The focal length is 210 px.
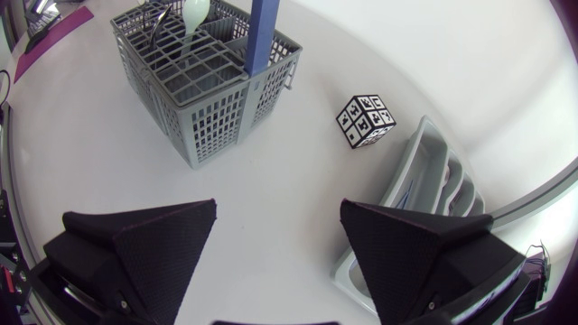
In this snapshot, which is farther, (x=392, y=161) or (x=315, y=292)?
(x=392, y=161)

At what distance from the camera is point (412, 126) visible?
40.4cm

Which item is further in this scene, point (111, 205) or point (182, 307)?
point (111, 205)

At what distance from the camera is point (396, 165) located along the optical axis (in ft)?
1.070

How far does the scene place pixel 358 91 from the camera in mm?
394

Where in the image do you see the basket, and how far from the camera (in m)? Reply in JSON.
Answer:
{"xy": [195, 99], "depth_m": 0.135}

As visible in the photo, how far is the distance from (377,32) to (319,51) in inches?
10.21

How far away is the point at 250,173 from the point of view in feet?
0.811

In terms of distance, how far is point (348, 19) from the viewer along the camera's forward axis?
52.7 centimetres

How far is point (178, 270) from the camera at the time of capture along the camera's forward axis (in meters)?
0.069

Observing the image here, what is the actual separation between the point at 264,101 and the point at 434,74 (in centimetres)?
57.6

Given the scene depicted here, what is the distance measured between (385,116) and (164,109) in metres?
0.290

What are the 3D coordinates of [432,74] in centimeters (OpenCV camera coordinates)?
(46.6, -24.0, 47.3)

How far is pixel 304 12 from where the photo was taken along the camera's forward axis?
21.24 inches

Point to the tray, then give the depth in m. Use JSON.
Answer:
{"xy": [432, 176], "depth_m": 0.303}

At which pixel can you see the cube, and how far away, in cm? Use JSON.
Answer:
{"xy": [367, 121], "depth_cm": 27.2}

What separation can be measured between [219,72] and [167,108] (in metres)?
0.051

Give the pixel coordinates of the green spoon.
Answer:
[195, 13]

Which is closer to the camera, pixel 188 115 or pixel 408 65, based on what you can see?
pixel 188 115

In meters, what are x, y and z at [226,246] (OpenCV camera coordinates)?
(-0.059, 0.101, 0.200)

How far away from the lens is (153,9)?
18.2 cm
